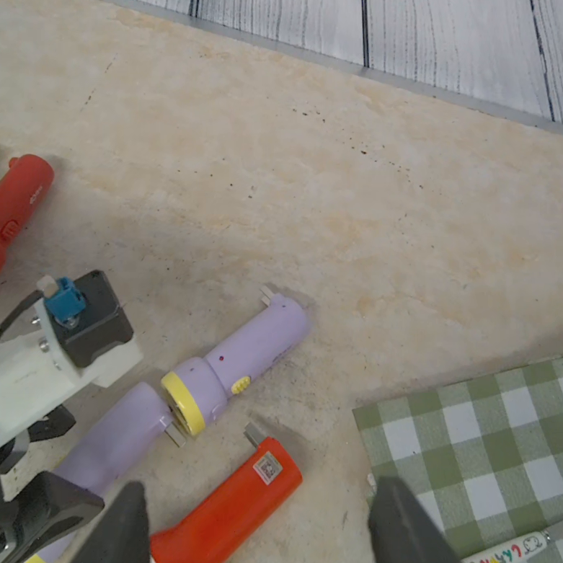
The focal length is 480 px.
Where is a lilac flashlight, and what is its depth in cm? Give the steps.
Location: (210, 378)
Endpoints: (174, 412), (296, 302)
Size in the image = √((296 − 174)² + (412 − 302)²) = 164 px
True size ≈ 11.7 cm
Distance = focal length × true size ÷ size in the image = 480 × 11.7 ÷ 164 = 34.2 cm
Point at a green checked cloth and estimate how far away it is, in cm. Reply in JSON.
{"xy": [499, 445], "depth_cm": 35.1}
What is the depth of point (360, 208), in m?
0.47
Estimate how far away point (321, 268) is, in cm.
43.4
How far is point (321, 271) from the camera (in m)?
0.43
